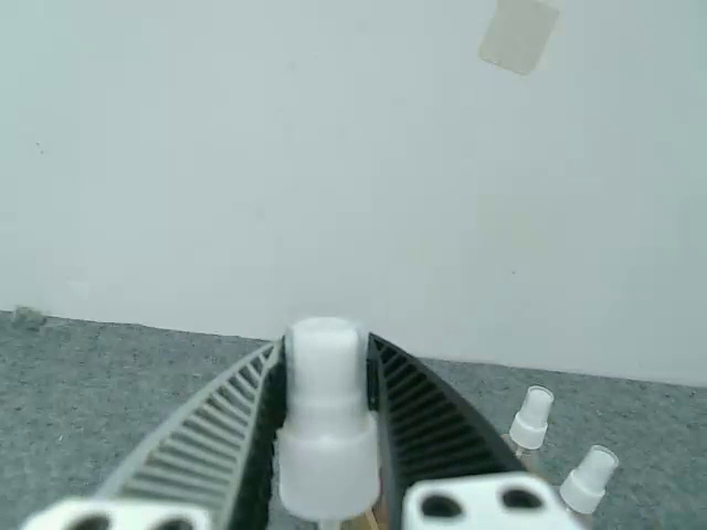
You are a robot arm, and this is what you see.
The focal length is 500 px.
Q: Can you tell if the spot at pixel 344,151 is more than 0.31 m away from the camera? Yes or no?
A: yes
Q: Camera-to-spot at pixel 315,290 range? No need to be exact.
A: Roughly 0.64 m from the viewpoint.
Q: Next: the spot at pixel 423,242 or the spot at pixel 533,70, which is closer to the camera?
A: The closer one is the spot at pixel 533,70.
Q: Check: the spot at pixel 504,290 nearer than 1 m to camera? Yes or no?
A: yes
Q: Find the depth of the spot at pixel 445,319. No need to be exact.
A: Roughly 0.69 m from the viewpoint.
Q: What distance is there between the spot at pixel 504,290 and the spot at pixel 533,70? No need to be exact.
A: Around 0.28 m, point to point.
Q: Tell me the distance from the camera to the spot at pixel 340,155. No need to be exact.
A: I'd say 0.55 m.
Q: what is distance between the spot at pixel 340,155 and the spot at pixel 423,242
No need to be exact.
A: 0.16 m
